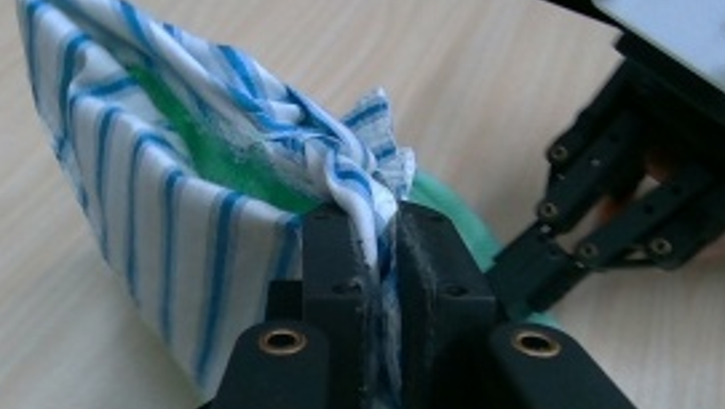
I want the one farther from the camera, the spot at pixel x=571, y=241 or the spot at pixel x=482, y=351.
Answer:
spot at pixel x=571, y=241
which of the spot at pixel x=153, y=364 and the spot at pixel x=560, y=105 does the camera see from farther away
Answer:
spot at pixel x=560, y=105
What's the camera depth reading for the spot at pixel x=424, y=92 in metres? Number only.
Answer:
0.324
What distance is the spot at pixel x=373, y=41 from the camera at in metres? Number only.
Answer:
0.345
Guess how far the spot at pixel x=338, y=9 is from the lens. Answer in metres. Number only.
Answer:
0.358
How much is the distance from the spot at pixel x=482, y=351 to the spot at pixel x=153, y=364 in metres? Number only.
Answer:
0.160
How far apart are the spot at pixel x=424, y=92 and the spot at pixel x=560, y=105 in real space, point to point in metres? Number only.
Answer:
0.080
